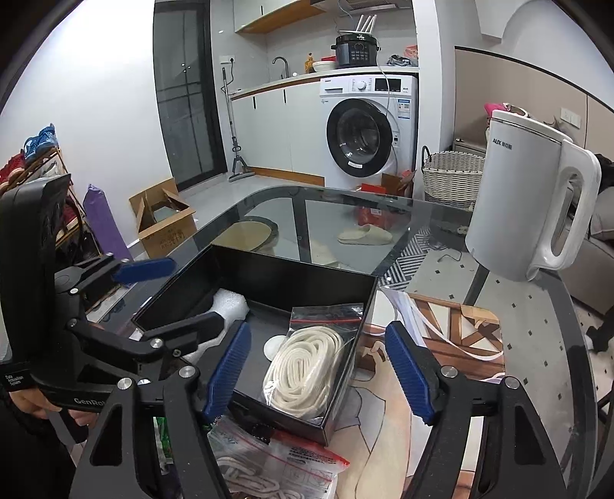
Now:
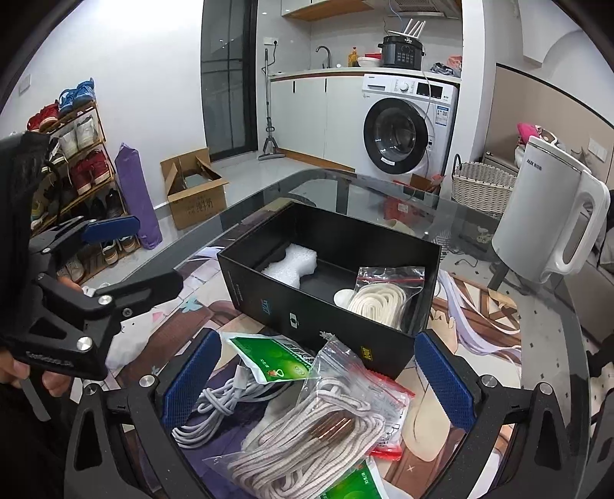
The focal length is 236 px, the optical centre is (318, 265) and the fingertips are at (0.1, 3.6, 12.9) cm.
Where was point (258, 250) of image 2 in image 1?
[178, 305]
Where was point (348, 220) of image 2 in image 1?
[272, 260]
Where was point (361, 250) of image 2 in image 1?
[299, 286]
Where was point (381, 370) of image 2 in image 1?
[308, 437]
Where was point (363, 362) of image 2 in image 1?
[285, 429]
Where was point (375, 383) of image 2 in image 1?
[297, 454]
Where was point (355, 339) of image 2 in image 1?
[264, 416]
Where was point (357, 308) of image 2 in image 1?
[281, 363]
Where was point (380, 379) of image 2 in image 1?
[304, 448]
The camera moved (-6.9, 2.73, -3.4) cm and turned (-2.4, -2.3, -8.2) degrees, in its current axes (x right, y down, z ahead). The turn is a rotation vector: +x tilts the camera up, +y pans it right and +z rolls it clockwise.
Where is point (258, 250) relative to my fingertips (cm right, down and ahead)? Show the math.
Match in image 1: (178, 305)
Lens distortion: too large to triangulate
Depth ≈ 24.0 cm
Right of the camera ≈ -6.3 cm
Down from the camera ≈ -1.6 cm
From the fingertips = (right, down, depth) − fingertips = (-6.3, -1.6, 24.0) − (0.1, 3.6, 12.9) = (-6.4, -5.2, 11.1) cm
Between the fingers? no
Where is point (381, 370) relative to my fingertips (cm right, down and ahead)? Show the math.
Match in image 1: (308, 437)
Lens distortion: too large to triangulate
Depth ≈ 16.9 cm
Right of the camera ≈ 5.0 cm
Down from the camera ≈ 8.3 cm
From the fingertips = (right, down, depth) − fingertips = (5.0, 8.3, 16.9) − (0.1, 3.6, 12.9) = (4.9, 4.7, 4.0) cm
Between the fingers? no
